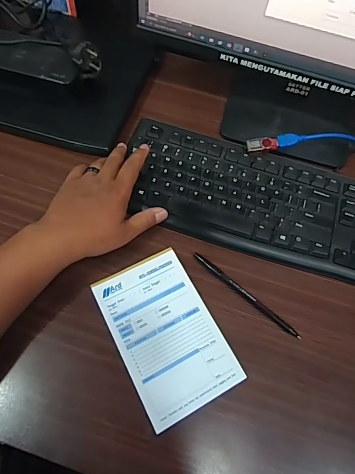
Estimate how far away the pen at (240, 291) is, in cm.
39.6
